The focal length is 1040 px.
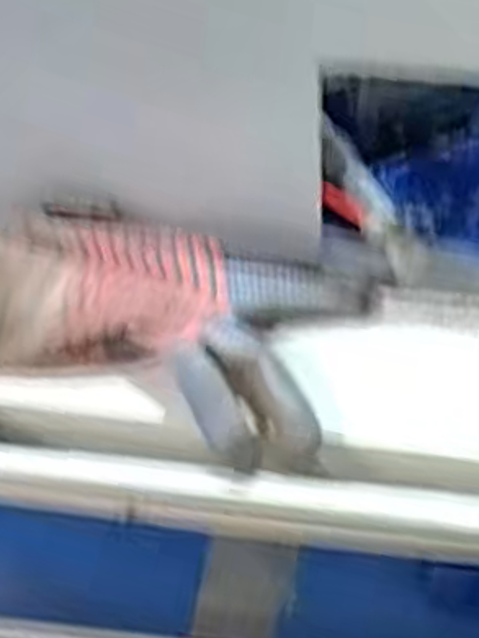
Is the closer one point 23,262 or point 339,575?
point 23,262

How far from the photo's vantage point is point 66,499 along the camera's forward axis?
0.516m

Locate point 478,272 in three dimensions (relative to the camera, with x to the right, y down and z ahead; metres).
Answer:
(0.118, -0.023, 0.507)

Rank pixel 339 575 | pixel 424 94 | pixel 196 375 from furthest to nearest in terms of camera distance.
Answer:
1. pixel 339 575
2. pixel 424 94
3. pixel 196 375

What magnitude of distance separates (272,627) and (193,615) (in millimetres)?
105

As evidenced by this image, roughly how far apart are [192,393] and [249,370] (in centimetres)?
2.8

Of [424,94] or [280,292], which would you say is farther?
[424,94]

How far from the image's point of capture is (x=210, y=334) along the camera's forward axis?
466 mm

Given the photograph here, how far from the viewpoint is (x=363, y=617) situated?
1326 millimetres

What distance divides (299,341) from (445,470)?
91 millimetres

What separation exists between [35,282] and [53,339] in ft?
0.102

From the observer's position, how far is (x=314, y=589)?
1.328 metres

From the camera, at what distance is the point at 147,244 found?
0.498m

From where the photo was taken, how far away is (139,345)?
46.8cm

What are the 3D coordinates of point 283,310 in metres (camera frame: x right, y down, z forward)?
(0.021, -0.004, 0.483)

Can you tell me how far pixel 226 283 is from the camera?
481 millimetres

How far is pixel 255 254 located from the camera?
0.491 meters

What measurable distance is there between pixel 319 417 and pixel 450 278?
100 mm

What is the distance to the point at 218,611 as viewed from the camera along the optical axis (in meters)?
1.333

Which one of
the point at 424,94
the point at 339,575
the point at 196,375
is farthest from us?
the point at 339,575

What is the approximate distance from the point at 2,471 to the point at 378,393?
0.599 ft

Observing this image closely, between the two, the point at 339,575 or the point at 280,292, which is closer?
the point at 280,292

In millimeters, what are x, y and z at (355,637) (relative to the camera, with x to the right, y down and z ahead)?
(151, 413, 1327)
